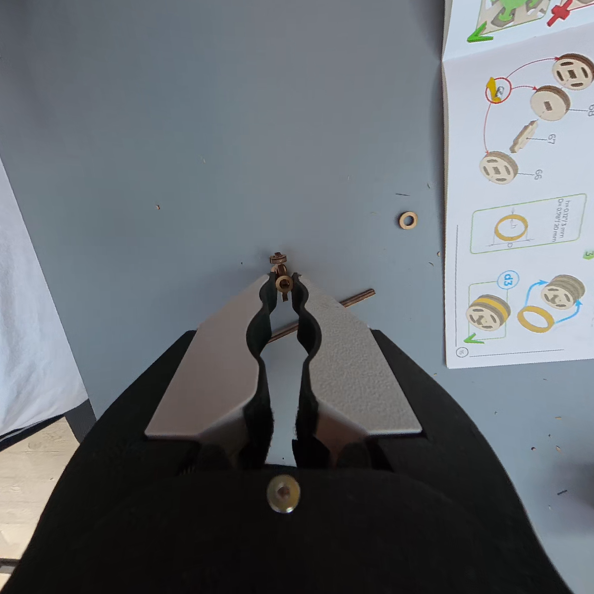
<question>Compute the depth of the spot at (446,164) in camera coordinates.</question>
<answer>13.5 cm.</answer>
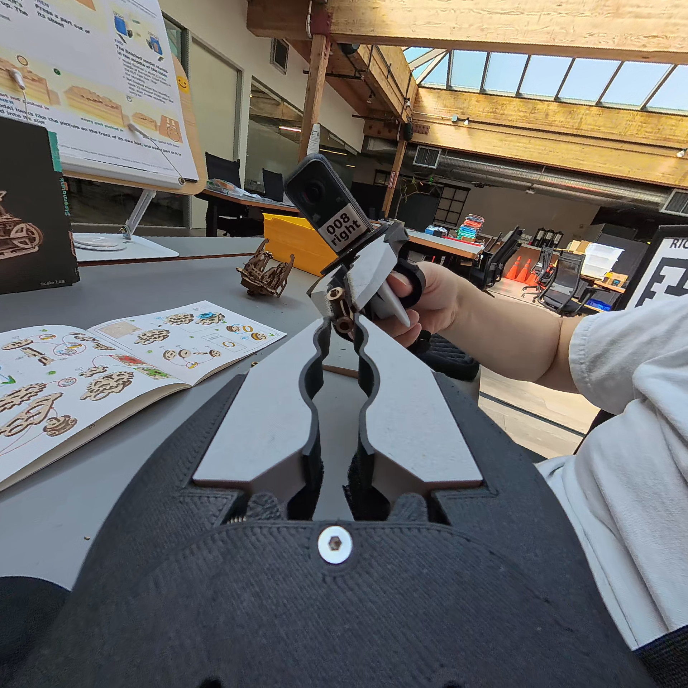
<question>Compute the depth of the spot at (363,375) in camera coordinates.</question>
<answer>10.5 cm.</answer>
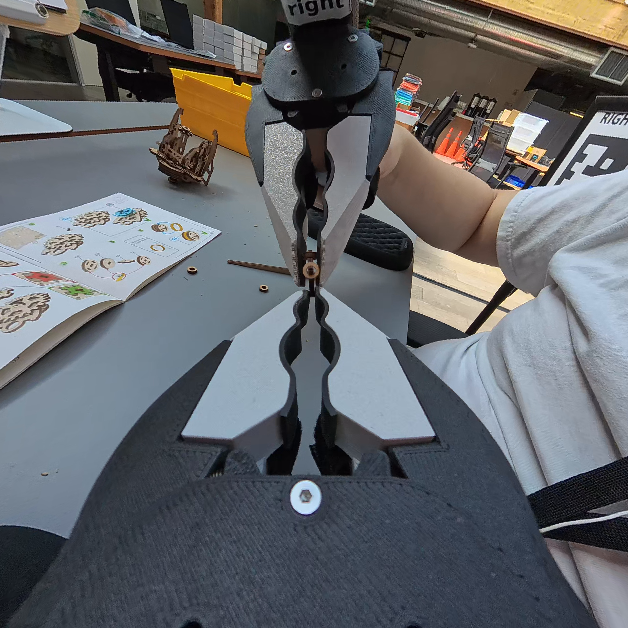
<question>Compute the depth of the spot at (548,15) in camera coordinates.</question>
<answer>461.1 cm.</answer>
